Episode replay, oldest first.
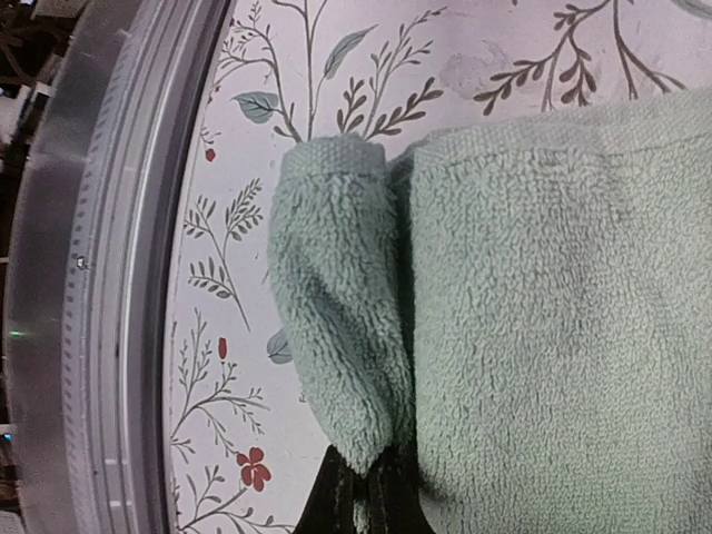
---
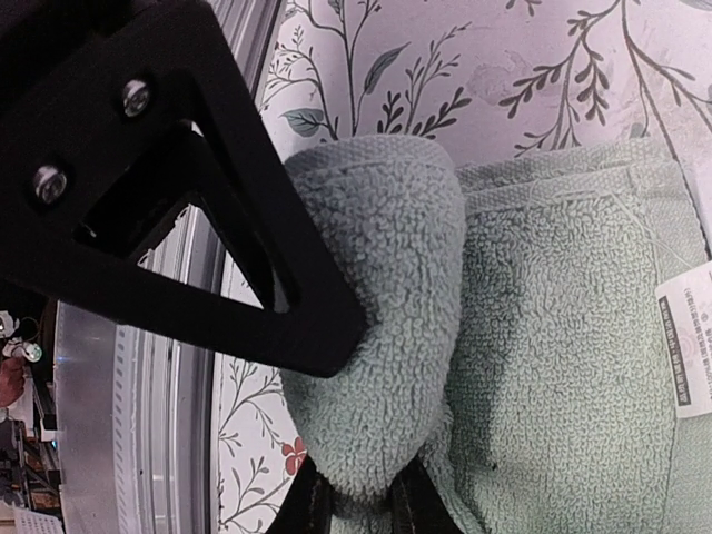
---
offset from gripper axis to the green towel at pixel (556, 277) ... 5.1 centimeters right, 4.5 centimeters up
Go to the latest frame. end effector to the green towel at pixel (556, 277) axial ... 1.8 centimeters
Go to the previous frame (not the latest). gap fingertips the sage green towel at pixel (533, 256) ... 6.8 centimeters
